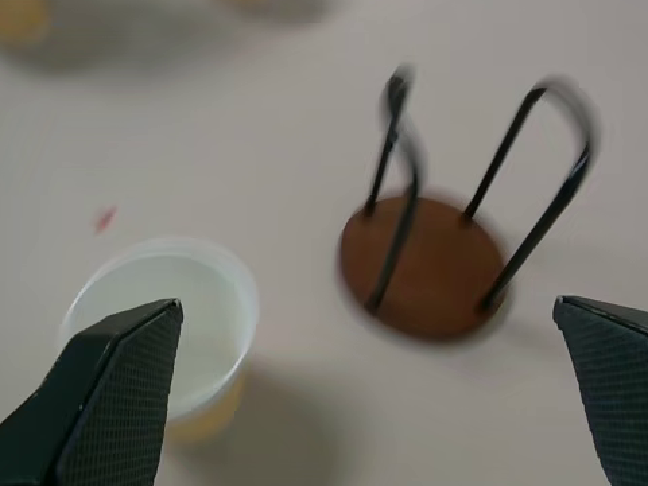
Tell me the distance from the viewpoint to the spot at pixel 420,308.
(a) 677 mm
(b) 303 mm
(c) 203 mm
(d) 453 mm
b
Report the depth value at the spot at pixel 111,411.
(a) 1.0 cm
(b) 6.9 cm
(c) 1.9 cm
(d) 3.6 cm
b
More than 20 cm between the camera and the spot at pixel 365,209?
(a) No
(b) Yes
b
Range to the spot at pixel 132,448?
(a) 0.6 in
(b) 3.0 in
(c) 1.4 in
b
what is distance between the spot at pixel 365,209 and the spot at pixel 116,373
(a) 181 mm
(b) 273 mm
b
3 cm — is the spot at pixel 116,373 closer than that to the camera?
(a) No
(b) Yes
a
